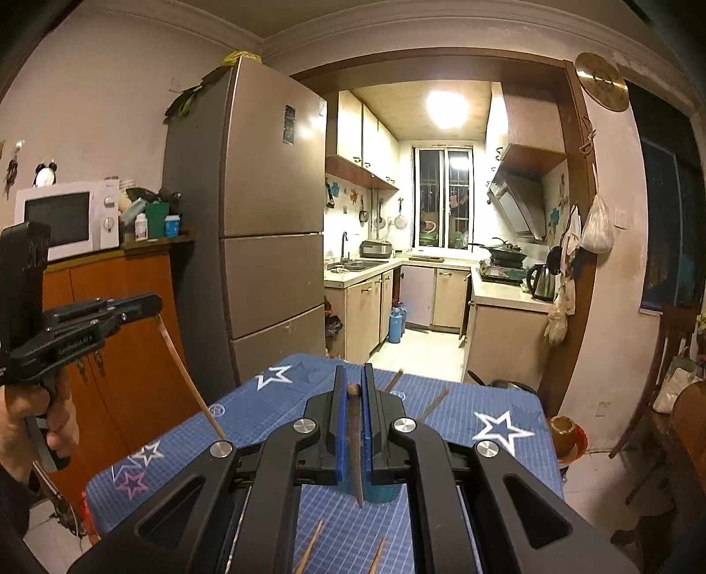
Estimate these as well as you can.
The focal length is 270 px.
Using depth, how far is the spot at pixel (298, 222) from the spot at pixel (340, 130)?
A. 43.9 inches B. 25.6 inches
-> A. 43.9 inches
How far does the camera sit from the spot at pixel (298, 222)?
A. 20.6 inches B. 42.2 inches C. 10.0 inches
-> B. 42.2 inches
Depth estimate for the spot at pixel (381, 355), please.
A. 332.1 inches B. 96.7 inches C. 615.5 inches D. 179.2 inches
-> B. 96.7 inches
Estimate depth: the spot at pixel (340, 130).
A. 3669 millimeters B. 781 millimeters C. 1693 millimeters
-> C. 1693 millimeters
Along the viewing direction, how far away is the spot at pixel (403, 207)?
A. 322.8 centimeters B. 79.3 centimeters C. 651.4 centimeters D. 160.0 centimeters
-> A. 322.8 centimeters
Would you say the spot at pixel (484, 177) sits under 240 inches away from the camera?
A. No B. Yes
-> B. Yes
